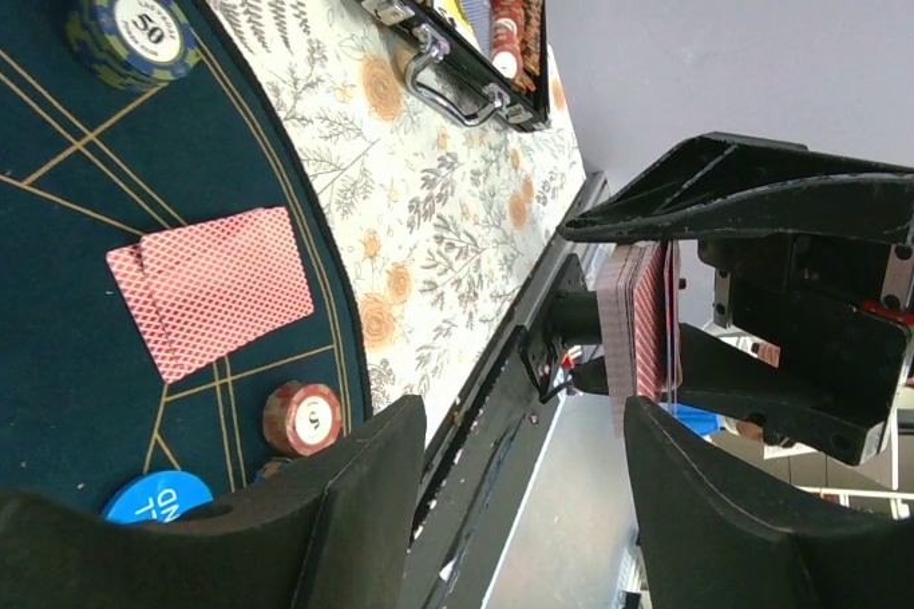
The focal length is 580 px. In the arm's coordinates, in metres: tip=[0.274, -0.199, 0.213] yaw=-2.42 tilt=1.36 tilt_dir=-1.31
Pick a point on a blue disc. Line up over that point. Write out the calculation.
Blue disc: pixel (163, 494)
Going straight down, the gripper lands at: (97, 412)
Gap right in the image ≈ 0.030 m
Gap up in the image ≈ -0.034 m
Image right, in the arm's axes = (cos(yaw), sin(yaw)) = (cos(-2.42), sin(-2.42)) = (-0.751, -0.661)
Image up, in the arm's axes = (-sin(yaw), cos(yaw)) = (0.661, -0.751)
Move = gap right × image right + gap up × image up = 0.030 × (-0.751, -0.661) + (-0.034) × (0.661, -0.751) = (-0.045, 0.006) m
New position = tip + move = (0.274, -0.199) + (-0.045, 0.006) = (0.229, -0.193) m
Distance to move = √((-0.045)² + 0.006²) = 0.045 m
Lined up before moving (within 0.02 m)? 0.045 ≥ 0.02, so no
